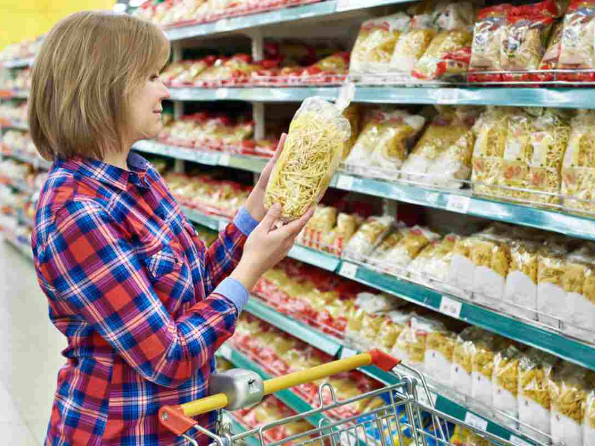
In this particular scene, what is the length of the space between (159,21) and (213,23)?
2.91 ft

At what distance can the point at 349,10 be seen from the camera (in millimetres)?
2807

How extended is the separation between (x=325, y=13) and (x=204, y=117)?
1754mm

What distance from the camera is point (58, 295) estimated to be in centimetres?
137

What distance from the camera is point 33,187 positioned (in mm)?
7135

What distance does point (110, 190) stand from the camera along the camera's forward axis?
1414 millimetres

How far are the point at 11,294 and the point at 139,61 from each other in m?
5.01

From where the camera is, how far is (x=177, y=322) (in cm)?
138

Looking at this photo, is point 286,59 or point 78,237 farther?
point 286,59

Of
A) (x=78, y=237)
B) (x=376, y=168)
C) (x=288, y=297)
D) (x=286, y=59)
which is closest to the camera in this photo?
(x=78, y=237)

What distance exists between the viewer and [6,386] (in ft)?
13.2

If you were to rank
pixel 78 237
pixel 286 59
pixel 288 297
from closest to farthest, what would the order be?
pixel 78 237, pixel 288 297, pixel 286 59

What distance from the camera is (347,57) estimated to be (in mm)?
3235

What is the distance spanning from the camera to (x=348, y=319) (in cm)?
283

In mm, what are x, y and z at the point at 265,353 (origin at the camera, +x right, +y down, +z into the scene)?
(-149, 605, 3394)

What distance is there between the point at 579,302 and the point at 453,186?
0.60m

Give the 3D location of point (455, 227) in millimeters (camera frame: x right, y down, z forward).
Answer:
(657, 20, 3029)

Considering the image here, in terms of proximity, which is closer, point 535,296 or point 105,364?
point 105,364

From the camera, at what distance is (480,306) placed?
2.13 meters

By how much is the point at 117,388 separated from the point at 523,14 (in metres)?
1.51

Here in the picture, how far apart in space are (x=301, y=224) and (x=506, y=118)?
3.31 ft

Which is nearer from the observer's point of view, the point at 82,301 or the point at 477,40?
the point at 82,301

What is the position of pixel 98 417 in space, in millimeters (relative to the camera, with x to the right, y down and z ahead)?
(-388, 381, 1440)
